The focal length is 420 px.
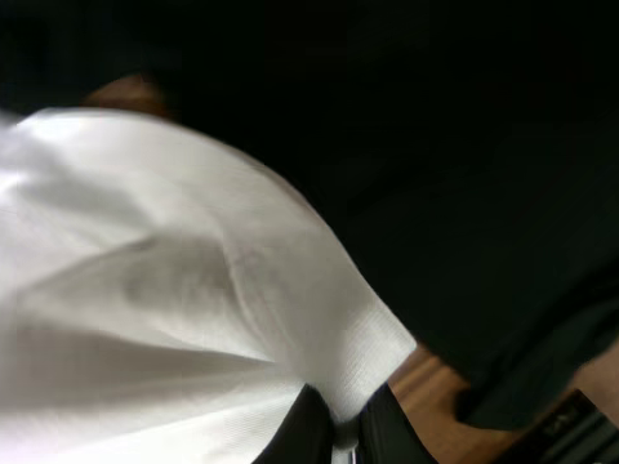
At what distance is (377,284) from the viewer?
0.774ft

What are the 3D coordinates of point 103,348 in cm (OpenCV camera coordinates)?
(-12.1, 6.9, 25.6)

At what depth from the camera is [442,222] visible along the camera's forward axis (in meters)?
0.228

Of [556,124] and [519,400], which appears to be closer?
[556,124]

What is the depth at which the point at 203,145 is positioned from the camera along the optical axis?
20.4 centimetres

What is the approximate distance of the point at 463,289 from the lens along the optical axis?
9.41 inches

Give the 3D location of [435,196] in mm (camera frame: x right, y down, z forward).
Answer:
(69, -19, 223)

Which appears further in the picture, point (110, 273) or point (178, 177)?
point (110, 273)

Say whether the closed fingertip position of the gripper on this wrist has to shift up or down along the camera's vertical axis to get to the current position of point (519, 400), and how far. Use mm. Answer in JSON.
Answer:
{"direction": "down", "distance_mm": 72}

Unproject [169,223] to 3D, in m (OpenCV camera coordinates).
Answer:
(-0.075, -0.005, 0.233)

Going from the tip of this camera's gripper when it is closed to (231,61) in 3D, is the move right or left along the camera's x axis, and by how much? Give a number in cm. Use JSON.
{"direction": "left", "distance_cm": 4.4}

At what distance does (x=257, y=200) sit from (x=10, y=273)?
5.83 inches

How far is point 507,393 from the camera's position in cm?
25.1

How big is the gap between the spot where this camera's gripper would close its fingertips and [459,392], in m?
0.204

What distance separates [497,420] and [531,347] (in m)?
0.054

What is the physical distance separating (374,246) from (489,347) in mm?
99

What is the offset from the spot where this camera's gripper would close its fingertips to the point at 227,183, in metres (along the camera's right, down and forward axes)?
(-0.049, -0.059, 0.122)

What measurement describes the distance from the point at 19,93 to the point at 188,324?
14.6cm

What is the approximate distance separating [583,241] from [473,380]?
0.354 feet

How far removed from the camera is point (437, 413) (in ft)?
0.878

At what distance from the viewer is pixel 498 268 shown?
9.30 inches

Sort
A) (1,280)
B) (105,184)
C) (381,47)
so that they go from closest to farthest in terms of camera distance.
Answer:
(381,47) < (105,184) < (1,280)

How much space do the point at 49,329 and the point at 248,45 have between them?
0.196 meters

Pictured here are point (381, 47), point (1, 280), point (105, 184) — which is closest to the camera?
point (381, 47)

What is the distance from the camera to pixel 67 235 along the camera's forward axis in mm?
239

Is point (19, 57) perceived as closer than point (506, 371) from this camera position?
Yes

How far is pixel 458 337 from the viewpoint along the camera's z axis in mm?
248
